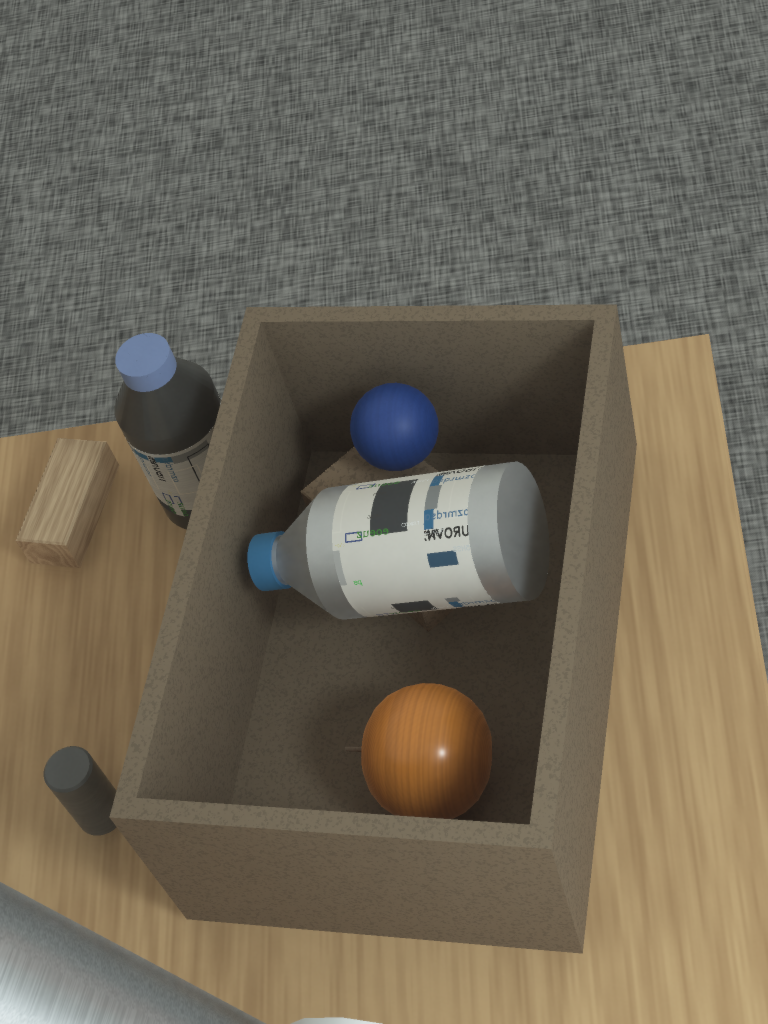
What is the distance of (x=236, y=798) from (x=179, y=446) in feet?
0.63

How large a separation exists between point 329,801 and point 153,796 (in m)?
0.12

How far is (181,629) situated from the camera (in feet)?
2.77

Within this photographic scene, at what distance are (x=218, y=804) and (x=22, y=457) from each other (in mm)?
374

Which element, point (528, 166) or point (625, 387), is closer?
point (625, 387)

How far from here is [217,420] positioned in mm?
914

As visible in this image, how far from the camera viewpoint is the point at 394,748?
0.84 m

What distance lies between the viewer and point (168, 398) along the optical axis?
94.9 cm

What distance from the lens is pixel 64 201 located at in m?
2.30

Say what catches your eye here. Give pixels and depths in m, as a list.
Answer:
- bottle (413,544): 0.847 m

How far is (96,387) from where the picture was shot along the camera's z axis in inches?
82.67

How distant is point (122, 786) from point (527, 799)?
0.21 m

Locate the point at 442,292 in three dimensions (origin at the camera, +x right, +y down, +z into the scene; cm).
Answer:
(6.9, -25.7, 207.5)

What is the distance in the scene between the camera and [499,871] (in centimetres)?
77.2

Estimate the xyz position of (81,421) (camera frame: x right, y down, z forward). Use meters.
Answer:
(-0.354, -0.106, 2.074)

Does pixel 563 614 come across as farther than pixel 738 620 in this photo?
No

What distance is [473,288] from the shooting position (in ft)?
6.79
